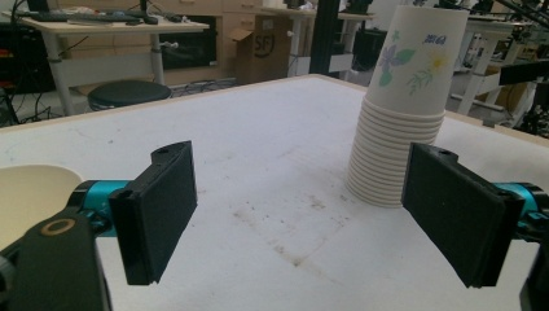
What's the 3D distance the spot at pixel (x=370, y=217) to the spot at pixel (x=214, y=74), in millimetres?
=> approx. 2807 millimetres
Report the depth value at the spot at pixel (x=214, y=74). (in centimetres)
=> approx. 283.7 centimetres
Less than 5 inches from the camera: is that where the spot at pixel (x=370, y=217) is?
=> no
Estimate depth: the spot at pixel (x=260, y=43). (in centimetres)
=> approx. 252.3 centimetres
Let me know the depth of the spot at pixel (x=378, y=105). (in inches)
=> approx. 9.6 inches
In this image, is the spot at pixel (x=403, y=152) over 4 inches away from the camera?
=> yes
